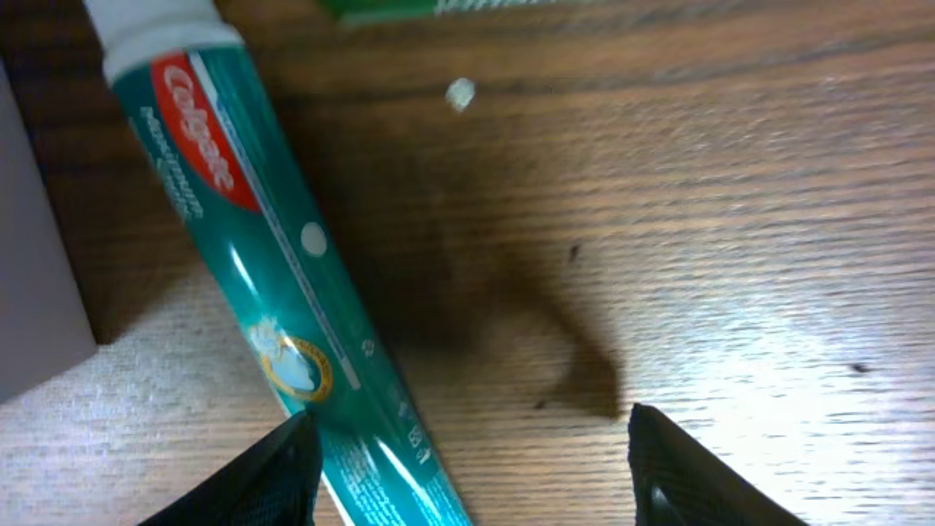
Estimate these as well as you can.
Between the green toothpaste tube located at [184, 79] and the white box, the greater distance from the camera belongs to the white box.
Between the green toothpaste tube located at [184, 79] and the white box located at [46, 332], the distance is 6.7 centimetres.
